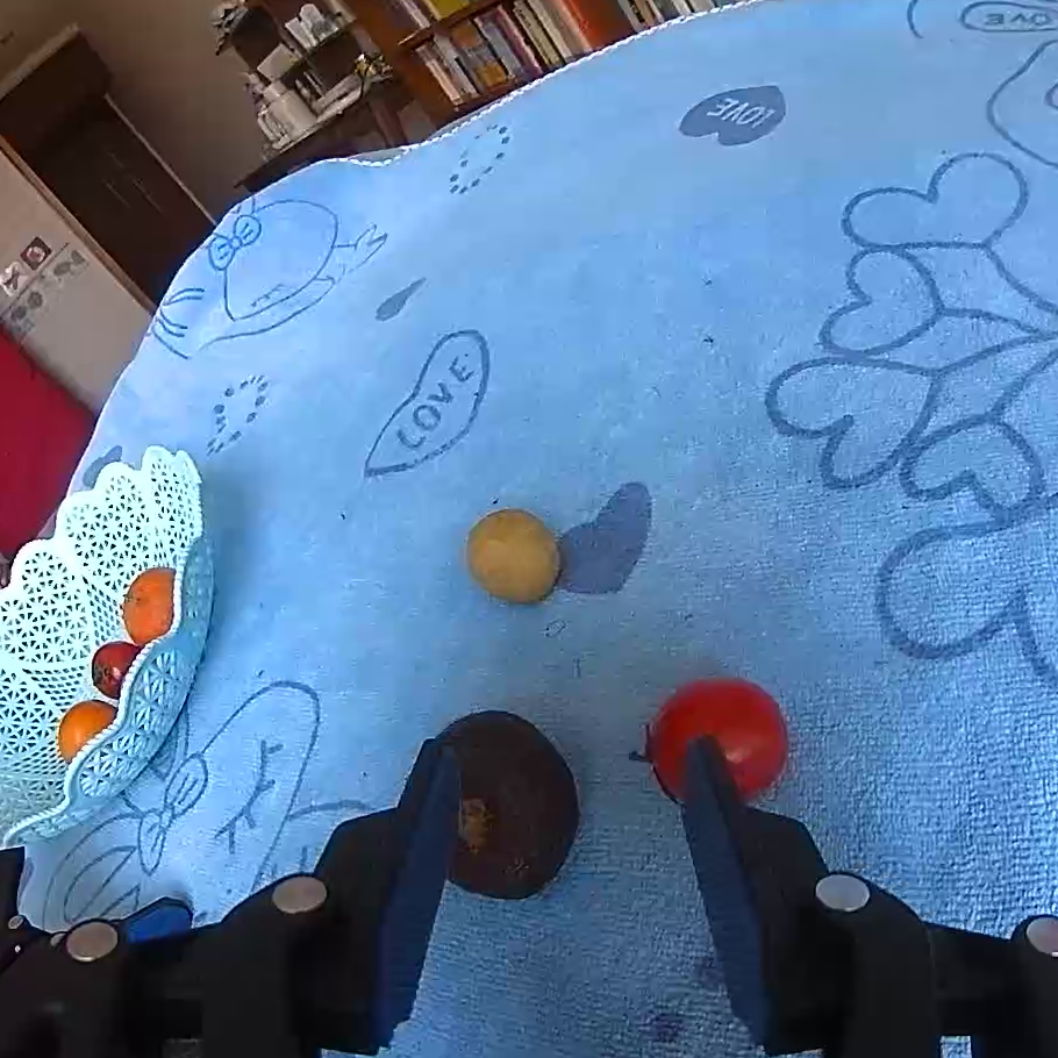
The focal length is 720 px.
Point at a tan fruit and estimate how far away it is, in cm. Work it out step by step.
Location: (514, 556)
Edges: (513, 508), (513, 603)
Size in the image = 603 - 508 = 95 px
True size ~ 2.7 cm
Distance from the camera = focal length * true size / size in the image = 720 * 2.7 / 95 = 20.5 cm
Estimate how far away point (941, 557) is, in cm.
14.9
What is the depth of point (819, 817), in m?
0.132
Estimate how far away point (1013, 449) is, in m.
0.151
